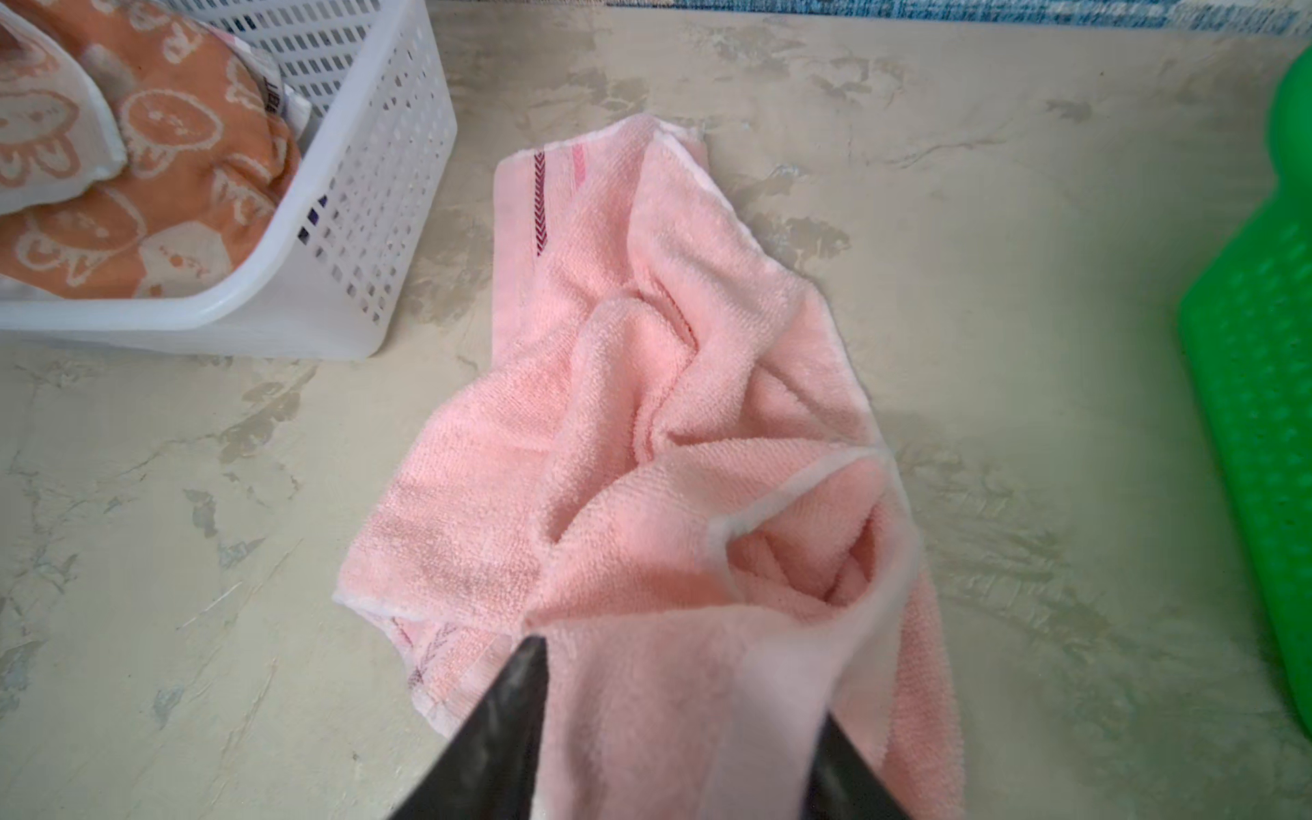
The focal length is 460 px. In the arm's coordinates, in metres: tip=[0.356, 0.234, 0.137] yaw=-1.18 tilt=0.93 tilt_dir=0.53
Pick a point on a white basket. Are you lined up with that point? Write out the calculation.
White basket: at (307, 300)
Spot straight below the gripper: (693, 653)
Offset right in the picture ≈ -0.172 m
Offset up in the picture ≈ 0.143 m
Picture right, in the arm's axes = (cos(yaw), sin(yaw)) = (cos(-1.18), sin(-1.18)) = (0.381, -0.925)
Picture up, in the arm's axes = (-sin(yaw), cos(yaw)) = (0.925, 0.381)
Move = offset right × picture right + offset up × picture up = -0.172 × (0.381, -0.925) + 0.143 × (0.925, 0.381) = (0.067, 0.214) m
Target = tip + move = (0.356, 0.234) + (0.067, 0.214) = (0.423, 0.448) m
Length of the move = √(0.067² + 0.214²) = 0.224 m
Lined up (within 0.02 m)? 0.224 ≥ 0.02, so no
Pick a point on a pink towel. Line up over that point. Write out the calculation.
Pink towel: at (649, 499)
Spot straight below the gripper: (693, 653)
Offset right in the picture ≈ -0.006 m
Offset up in the picture ≈ 0.044 m
Picture right, in the arm's axes = (cos(yaw), sin(yaw)) = (cos(-1.18), sin(-1.18)) = (0.381, -0.925)
Picture up, in the arm's axes = (-sin(yaw), cos(yaw)) = (0.925, 0.381)
Move = offset right × picture right + offset up × picture up = -0.006 × (0.381, -0.925) + 0.044 × (0.925, 0.381) = (0.038, 0.022) m
Target = tip + move = (0.356, 0.234) + (0.038, 0.022) = (0.394, 0.256) m
Length of the move = √(0.038² + 0.022²) = 0.044 m
Lined up to begin with (within 0.02 m)? 0.044 ≥ 0.02, so no
